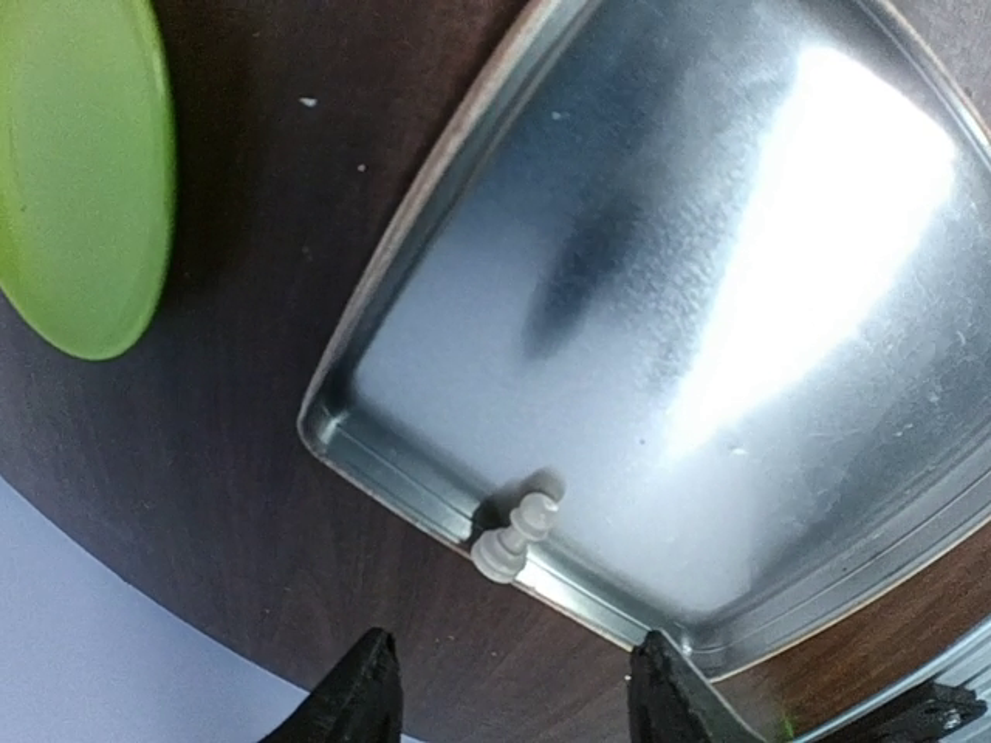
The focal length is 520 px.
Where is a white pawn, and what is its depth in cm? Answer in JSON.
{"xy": [500, 548], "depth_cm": 14.2}
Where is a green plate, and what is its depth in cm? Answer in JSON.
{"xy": [87, 150], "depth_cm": 11.7}
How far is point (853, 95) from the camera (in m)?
0.075
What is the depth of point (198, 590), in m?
0.268
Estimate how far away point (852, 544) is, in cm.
13.0
